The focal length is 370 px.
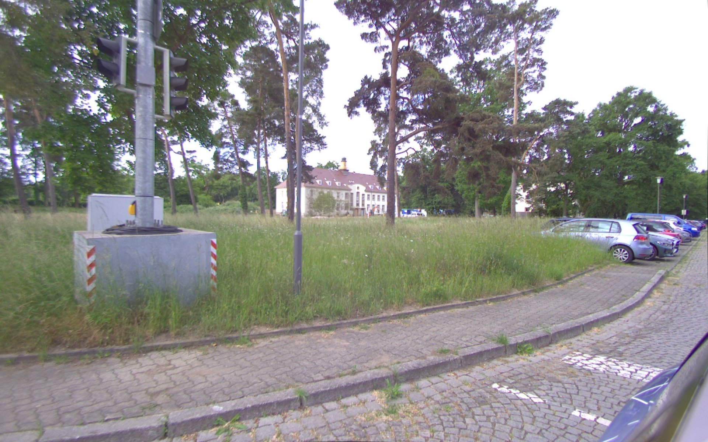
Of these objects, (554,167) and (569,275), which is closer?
(569,275)

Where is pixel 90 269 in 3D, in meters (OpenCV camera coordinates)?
(-2.68, 0.52, 3.79)

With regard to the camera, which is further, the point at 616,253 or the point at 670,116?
the point at 670,116

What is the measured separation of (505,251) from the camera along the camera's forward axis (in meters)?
7.20

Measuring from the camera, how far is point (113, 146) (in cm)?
1695

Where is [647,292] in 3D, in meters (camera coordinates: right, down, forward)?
(5.84, 1.42, 7.16)

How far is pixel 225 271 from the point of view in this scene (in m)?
5.86

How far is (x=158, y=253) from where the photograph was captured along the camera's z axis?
436cm

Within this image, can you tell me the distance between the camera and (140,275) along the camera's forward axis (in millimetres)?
4139

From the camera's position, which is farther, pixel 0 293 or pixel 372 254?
pixel 372 254

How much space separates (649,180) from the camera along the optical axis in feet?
226

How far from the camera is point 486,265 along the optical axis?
23.7ft

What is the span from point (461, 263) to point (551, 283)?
2.07m

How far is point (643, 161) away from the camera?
65672 millimetres

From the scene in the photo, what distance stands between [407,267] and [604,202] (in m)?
82.0

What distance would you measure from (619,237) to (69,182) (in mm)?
21515

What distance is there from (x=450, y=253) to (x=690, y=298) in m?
4.54

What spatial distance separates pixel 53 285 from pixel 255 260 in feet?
9.24

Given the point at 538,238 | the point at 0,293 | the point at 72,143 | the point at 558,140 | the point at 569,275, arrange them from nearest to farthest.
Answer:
the point at 0,293 → the point at 569,275 → the point at 538,238 → the point at 72,143 → the point at 558,140

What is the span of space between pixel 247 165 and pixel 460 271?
180 ft

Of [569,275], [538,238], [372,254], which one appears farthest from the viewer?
[538,238]

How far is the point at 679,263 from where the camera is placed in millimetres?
12351

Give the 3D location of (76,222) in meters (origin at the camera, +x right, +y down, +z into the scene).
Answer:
(-5.60, 0.12, 7.51)
